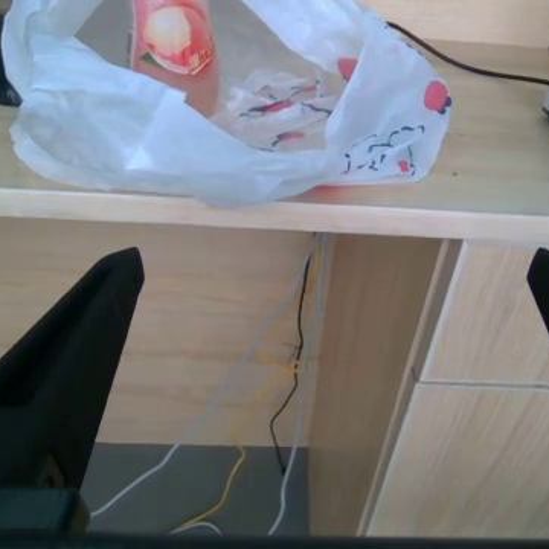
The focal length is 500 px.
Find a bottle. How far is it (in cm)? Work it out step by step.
Location: (173, 43)
Endpoints: (131, 58), (217, 58)
Size in the image = 217 − 131 = 86 px
Physical size ≈ 6.1 cm
Distance = focal length × physical size / size in the image = 500 × 6.1 / 86 = 35.5 cm
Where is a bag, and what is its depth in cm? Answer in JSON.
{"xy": [288, 112], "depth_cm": 41.2}
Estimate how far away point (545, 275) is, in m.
0.125
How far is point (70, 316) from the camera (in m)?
0.101
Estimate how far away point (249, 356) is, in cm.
101.0
